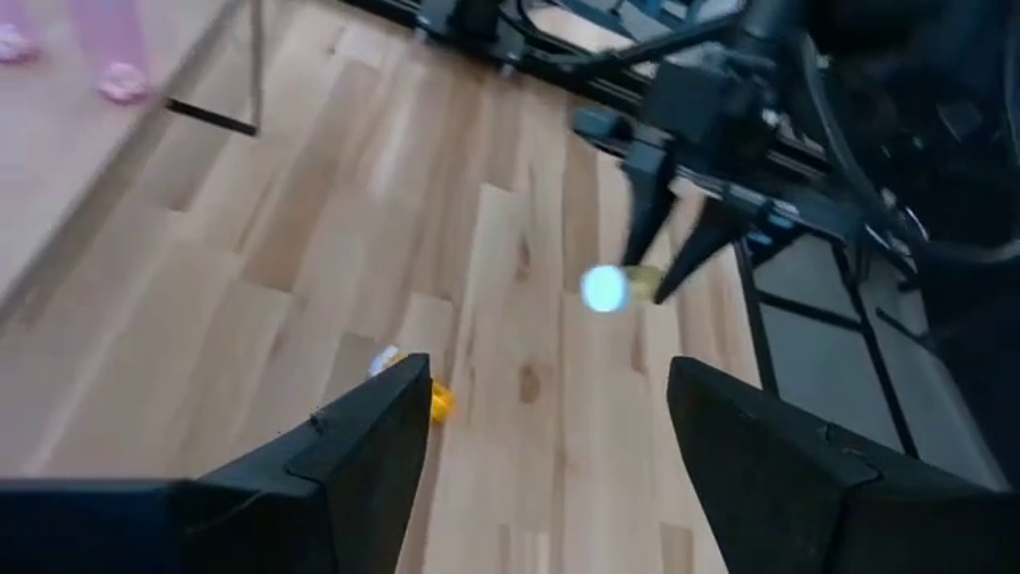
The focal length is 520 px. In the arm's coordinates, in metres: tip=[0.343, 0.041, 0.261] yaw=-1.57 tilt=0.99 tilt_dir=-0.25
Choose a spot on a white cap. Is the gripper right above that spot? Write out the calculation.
White cap: pixel (603, 281)
Where the gripper would land: (377, 552)
Gap right in the picture ≈ 0.096 m
Gap up in the picture ≈ 0.137 m
Picture right, in the arm's axes = (cos(yaw), sin(yaw)) = (cos(-1.57), sin(-1.57)) = (0.001, -1.000)
Picture up, in the arm's axes = (-sin(yaw), cos(yaw)) = (1.000, 0.001)
Move = gap right × picture right + gap up × picture up = 0.096 × (0.001, -1.000) + 0.137 × (1.000, 0.001) = (0.137, -0.096) m
Goal = tip + move = (0.343, 0.041) + (0.137, -0.096) = (0.480, -0.055) m
Distance to move = √(0.137² + (-0.096)²) = 0.167 m
Lined up (within 0.02 m)? 0.167 ≥ 0.02, so no
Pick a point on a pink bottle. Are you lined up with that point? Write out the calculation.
Pink bottle: pixel (125, 88)
Where the gripper would land: (377, 552)
Gap right in the picture ≈ -0.169 m
Gap up in the picture ≈ 0.174 m
Picture right, in the arm's axes = (cos(yaw), sin(yaw)) = (cos(-1.57), sin(-1.57)) = (0.001, -1.000)
Picture up, in the arm's axes = (-sin(yaw), cos(yaw)) = (1.000, 0.001)
Move = gap right × picture right + gap up × picture up = -0.169 × (0.001, -1.000) + 0.174 × (1.000, 0.001) = (0.174, 0.169) m
Goal = tip + move = (0.343, 0.041) + (0.174, 0.169) = (0.517, 0.210) m
Distance to move = √(0.174² + 0.169²) = 0.243 m
Lined up (within 0.02 m)? 0.243 ≥ 0.02, so no
